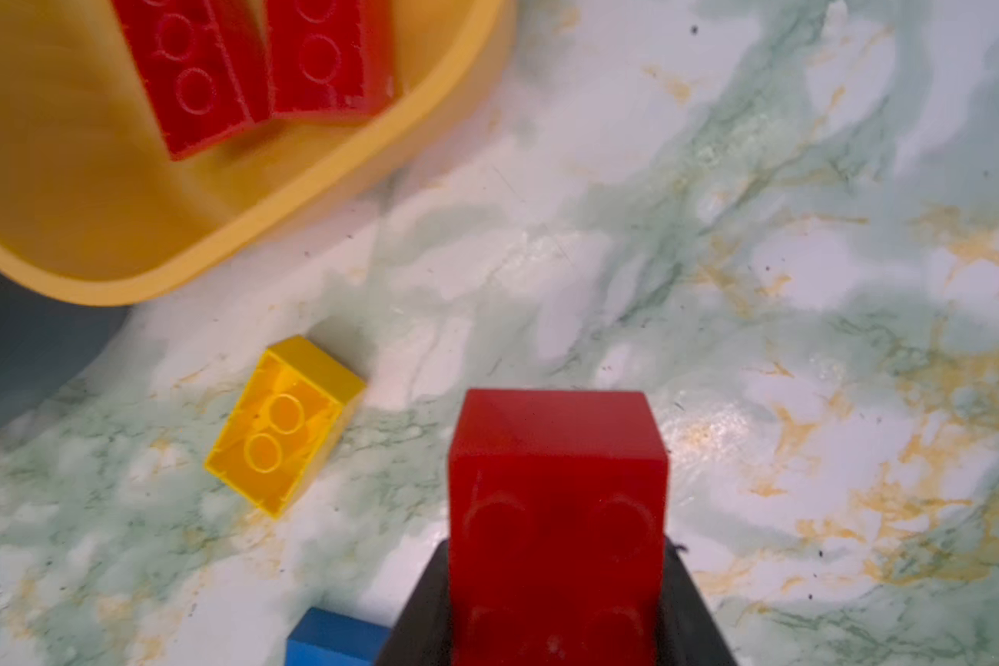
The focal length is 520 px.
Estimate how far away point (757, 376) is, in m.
0.175
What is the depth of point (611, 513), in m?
0.071
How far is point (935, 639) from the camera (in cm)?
17.8
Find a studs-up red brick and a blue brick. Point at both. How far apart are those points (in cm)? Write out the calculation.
Studs-up red brick: at (560, 465), depth ≈ 7.1 cm
Blue brick: at (335, 644), depth ≈ 19.1 cm
Offset in the image plane ≈ 13.0 cm
Depth offset = 19.1 - 7.1 = 12.0 cm
Distance = sqrt(offset in the image plane^2 + depth offset^2) = sqrt(13.0^2 + 12.0^2) = 17.7 cm
